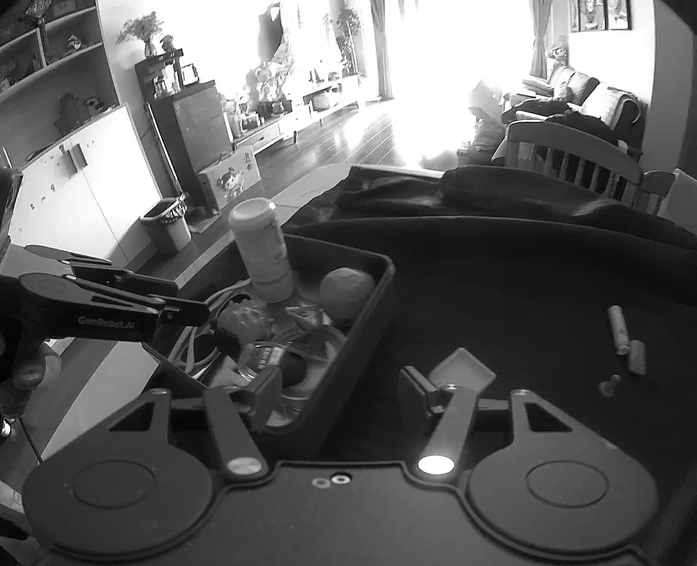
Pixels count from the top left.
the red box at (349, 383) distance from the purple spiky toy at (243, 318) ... 11 centimeters
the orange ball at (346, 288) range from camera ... 28 centimeters
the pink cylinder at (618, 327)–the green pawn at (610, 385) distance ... 8 centimeters
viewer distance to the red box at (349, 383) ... 26 centimeters
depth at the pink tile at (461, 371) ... 27 centimeters
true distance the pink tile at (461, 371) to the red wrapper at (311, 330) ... 13 centimeters
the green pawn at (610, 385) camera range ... 22 centimeters
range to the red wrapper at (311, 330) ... 26 centimeters
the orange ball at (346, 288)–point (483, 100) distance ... 241 centimeters
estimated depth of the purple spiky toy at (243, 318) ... 29 centimeters
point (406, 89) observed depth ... 389 centimeters
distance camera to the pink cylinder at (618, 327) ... 25 centimeters
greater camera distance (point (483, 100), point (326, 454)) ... point (483, 100)
